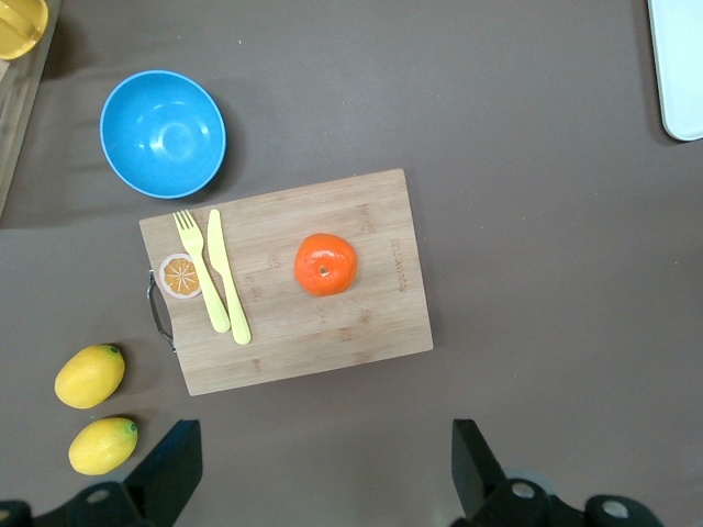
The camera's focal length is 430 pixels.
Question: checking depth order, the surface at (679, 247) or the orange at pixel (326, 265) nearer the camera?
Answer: The orange at pixel (326, 265).

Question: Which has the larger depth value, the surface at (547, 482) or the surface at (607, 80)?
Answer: The surface at (547, 482).

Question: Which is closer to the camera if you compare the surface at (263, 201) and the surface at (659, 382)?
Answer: The surface at (263, 201).

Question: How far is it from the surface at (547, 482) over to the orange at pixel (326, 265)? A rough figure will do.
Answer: Approximately 18 inches.

